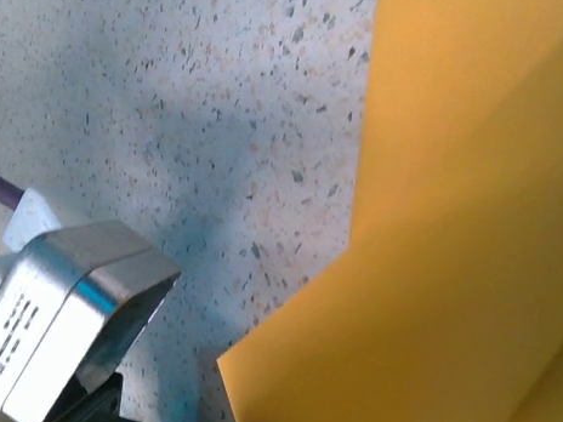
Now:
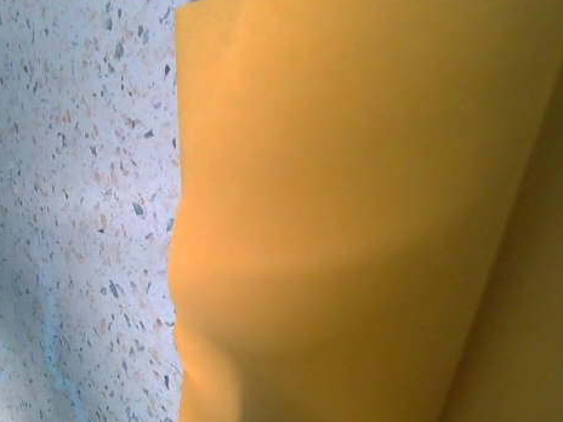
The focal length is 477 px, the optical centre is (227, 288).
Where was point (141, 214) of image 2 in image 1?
[300, 180]
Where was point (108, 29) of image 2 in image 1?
[288, 16]
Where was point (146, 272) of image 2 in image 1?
[297, 234]
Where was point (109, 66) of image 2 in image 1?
[285, 48]
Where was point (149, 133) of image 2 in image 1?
[322, 108]
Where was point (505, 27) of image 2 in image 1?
out of view
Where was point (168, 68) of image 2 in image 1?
[353, 50]
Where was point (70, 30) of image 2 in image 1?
[244, 17]
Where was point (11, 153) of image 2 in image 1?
[152, 128]
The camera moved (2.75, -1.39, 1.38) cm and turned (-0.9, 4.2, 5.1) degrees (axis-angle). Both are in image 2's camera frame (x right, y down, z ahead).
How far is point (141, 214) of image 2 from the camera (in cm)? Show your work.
Match in image 1: (300, 180)
Lens distortion: small
Without the rotation = (300, 180) rotated by (0.9, -4.2, -5.1) degrees = (255, 168)
Parallax in x = 255 − 141 = 114 px
Pixels from centre = 255 − 227 = 28 px
Depth = (focal length × move right − pixels from centre × move ahead) / parallax = (477 × 2.75 − 28 × 1.38) / 114 = (1311.75 − 38.64) / 114 = 1273.11 / 114 = 11.2 cm
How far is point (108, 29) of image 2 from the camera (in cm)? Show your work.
Match in image 1: (288, 16)
Lens distortion: small
Without the rotation = (288, 16) rotated by (0.9, -4.2, -5.1) degrees = (228, 5)
Parallax in x = 228 − 108 = 120 px
Pixels from centre = 228 − 227 = 1 px
Depth = (focal length × move right − pixels from centre × move ahead) / parallax = (477 × 2.75 − 1 × 1.38) / 120 = (1311.75 − 1.38) / 120 = 1310.37 / 120 = 10.9 cm
